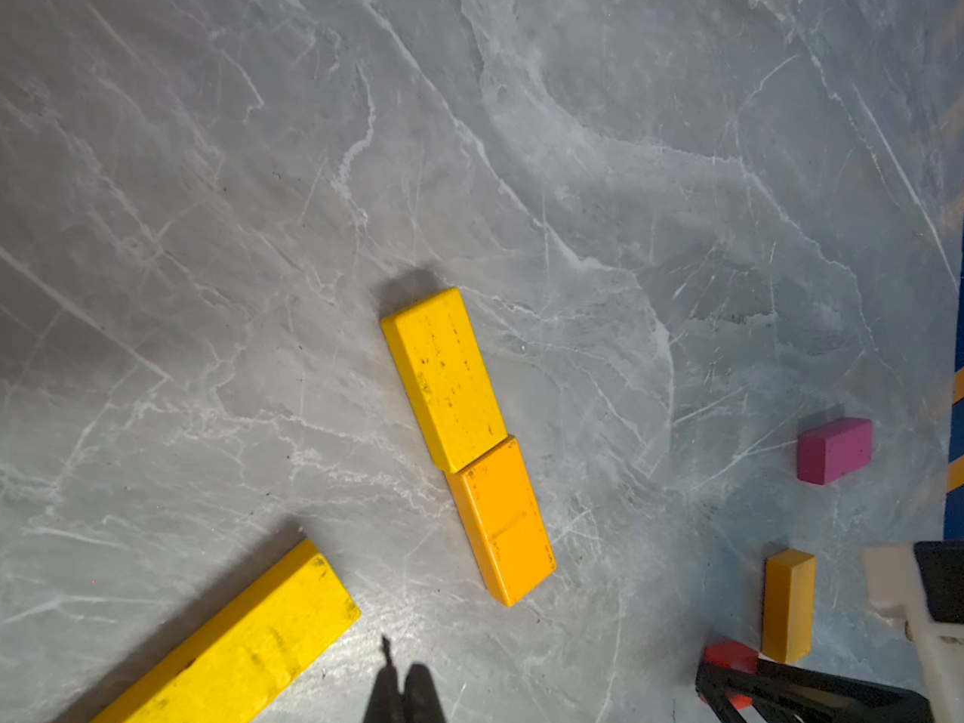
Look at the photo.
- The pink cube at pixel x=833, y=452 is on the left or the right of the end effector?
= right
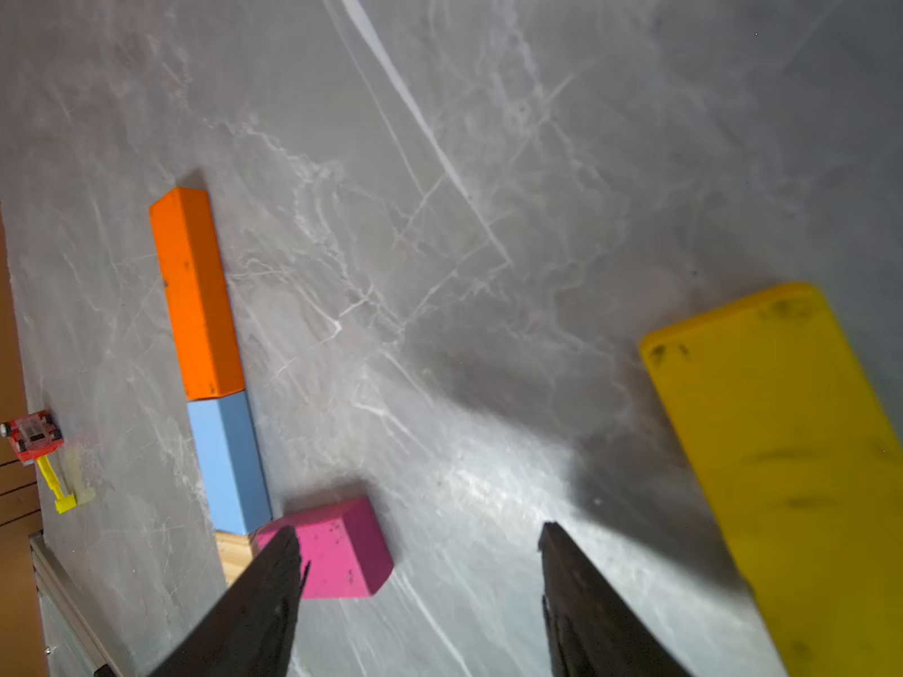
- The red toy car is on the left or the right of the end effector?
= left
